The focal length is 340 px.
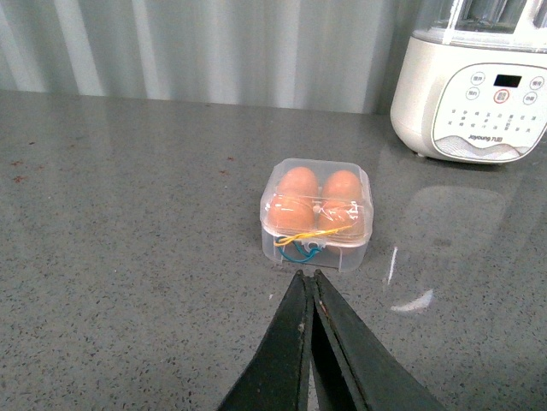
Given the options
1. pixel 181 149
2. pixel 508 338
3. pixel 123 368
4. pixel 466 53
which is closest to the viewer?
pixel 123 368

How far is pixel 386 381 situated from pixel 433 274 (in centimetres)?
27.9

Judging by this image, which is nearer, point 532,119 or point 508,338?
point 508,338

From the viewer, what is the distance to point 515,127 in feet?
1.488

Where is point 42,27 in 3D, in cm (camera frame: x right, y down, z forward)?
(-46.6, -36.9, 68.4)

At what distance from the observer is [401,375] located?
0.062 meters

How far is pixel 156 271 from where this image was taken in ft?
0.957

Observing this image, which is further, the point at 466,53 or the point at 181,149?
the point at 181,149

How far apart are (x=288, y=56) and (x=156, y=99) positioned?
299 mm

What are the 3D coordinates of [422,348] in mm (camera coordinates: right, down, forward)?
(106, 97, 240)

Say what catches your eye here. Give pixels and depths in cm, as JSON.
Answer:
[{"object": "box", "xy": [316, 248], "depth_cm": 28.9}]

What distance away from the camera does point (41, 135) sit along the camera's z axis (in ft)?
1.776

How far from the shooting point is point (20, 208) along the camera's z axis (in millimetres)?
365

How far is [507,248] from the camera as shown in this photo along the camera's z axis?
0.346 metres

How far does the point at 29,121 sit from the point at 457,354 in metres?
0.714

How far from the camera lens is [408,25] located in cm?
64.6

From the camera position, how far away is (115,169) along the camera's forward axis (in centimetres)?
45.1

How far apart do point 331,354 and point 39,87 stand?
0.913 meters
